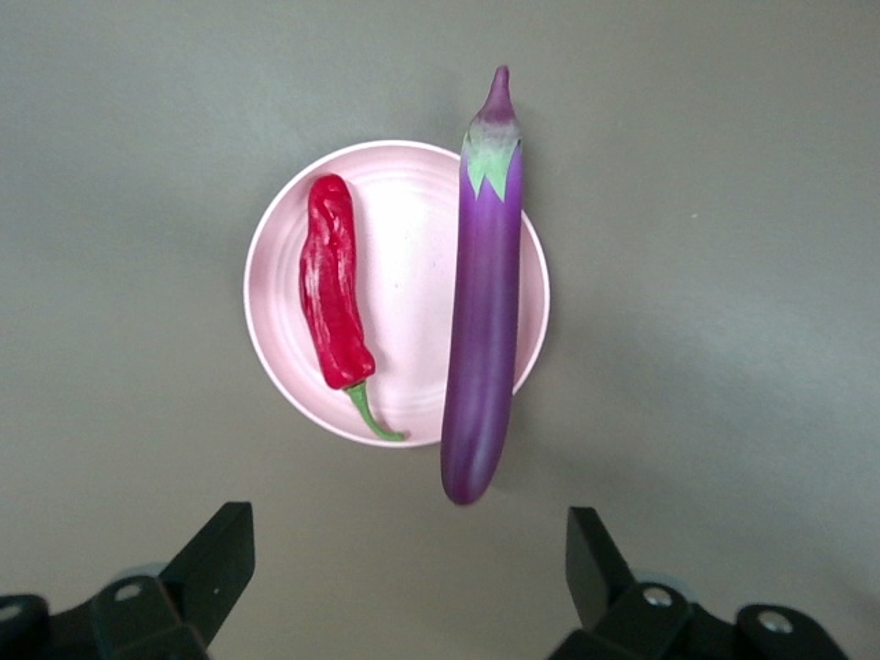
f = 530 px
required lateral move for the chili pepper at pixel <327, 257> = left
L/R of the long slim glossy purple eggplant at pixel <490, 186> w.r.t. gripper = right
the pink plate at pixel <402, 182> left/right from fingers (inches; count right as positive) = -0.7
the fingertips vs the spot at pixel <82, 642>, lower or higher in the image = higher
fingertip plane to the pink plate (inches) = 7.7
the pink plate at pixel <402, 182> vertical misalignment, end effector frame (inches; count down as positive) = -5.7
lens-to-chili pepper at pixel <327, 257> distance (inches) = 12.9
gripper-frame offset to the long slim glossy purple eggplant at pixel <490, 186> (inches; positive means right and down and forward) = 1.3, -5.1, 5.0
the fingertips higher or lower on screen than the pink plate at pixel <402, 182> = lower
